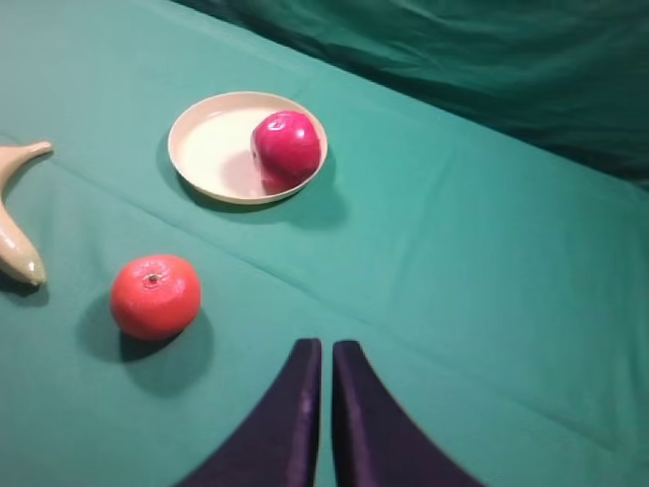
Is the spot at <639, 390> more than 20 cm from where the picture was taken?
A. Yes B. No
A
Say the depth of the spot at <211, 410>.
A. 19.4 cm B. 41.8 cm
B
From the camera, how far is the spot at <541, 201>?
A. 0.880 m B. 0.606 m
B
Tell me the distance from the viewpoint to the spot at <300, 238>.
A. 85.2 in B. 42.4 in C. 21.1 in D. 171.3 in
C
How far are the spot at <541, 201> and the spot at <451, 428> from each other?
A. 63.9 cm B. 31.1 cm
B
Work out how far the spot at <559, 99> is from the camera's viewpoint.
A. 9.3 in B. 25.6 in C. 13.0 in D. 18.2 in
B
